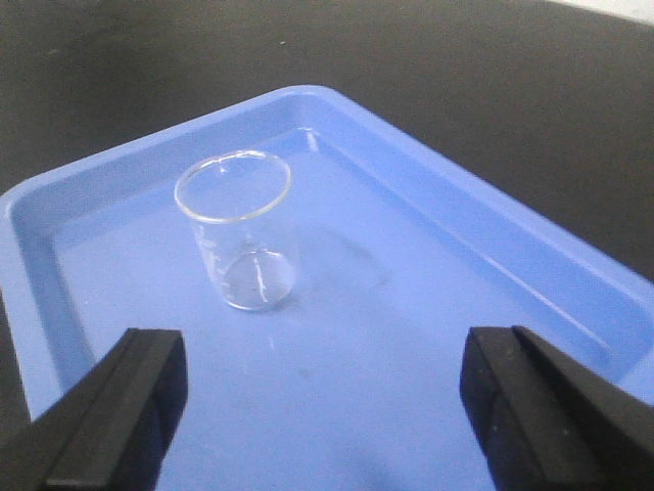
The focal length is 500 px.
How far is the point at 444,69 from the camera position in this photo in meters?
0.52

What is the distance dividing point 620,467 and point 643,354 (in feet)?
0.62

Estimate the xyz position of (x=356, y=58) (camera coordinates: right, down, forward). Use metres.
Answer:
(0.031, -0.185, 0.545)

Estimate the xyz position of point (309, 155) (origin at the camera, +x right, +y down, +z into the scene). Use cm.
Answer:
(-1.5, -5.9, 40.3)

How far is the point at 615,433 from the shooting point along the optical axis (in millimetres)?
71

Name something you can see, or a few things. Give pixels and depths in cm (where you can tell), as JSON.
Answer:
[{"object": "beaker", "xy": [237, 230]}, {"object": "blue tray", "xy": [439, 308], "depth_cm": 28.4}]

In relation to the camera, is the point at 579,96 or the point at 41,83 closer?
the point at 579,96

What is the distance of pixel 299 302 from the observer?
11.59 inches

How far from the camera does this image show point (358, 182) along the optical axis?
37.0cm

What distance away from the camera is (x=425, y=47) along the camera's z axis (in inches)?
21.95

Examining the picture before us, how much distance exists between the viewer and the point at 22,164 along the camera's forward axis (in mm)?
415

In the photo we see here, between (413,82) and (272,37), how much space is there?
0.655 feet

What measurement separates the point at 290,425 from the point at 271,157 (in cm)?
13.5

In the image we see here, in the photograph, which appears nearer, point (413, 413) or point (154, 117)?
point (413, 413)

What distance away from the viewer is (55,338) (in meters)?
0.26

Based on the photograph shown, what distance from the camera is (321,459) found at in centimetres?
22.6

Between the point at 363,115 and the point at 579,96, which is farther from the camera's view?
the point at 579,96

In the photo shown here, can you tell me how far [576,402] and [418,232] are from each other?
0.815ft
